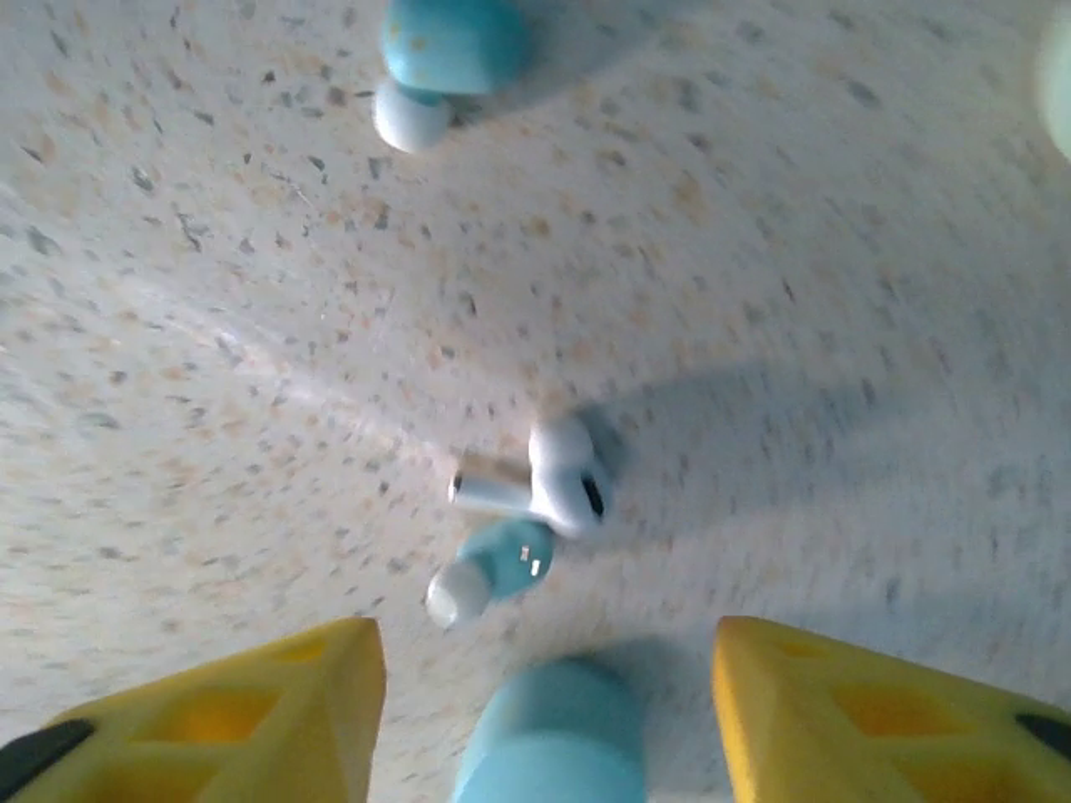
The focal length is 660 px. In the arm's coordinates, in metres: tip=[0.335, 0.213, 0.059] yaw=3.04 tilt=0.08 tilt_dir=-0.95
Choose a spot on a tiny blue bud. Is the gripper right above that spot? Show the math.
Tiny blue bud: pixel (494, 572)
Going straight down, the gripper lands at: (556, 519)
Gap right in the picture ~ -0.013 m
Gap up in the picture ~ -0.013 m
Picture right, in the arm's axes = (cos(yaw), sin(yaw)) = (cos(3.04), sin(3.04)) = (-0.995, 0.101)
Picture up, in the arm's axes = (-sin(yaw), cos(yaw)) = (-0.101, -0.995)
Move = gap right * picture right + gap up * picture up = -0.013 * (-0.995, 0.101) + (-0.013) * (-0.101, -0.995) = (0.014, 0.012) m
Goal = tip + move = (0.335, 0.213) + (0.014, 0.012) = (0.349, 0.225) m
Distance to move = sqrt(0.014**2 + 0.012**2) = 0.018 m
Lined up (within 0.02 m)? 0.018 < 0.02, so yes
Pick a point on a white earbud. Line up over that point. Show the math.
White earbud: pixel (553, 477)
Going straight down, the gripper lands at: (556, 519)
Gap right in the picture ~ -0.001 m
Gap up in the picture ~ 0.008 m
Picture right, in the arm's axes = (cos(yaw), sin(yaw)) = (cos(3.04), sin(3.04)) = (-0.995, 0.101)
Picture up, in the arm's axes = (-sin(yaw), cos(yaw)) = (-0.101, -0.995)
Move = gap right * picture right + gap up * picture up = -0.001 * (-0.995, 0.101) + 0.008 * (-0.101, -0.995) = (0.000, -0.008) m
Goal = tip + move = (0.335, 0.213) + (0.000, -0.008) = (0.335, 0.205) m
Distance to move = sqrt(0.000**2 + (-0.008)**2) = 0.008 m
Lined up before moving (within 0.02 m)? 0.008 < 0.02, so yes
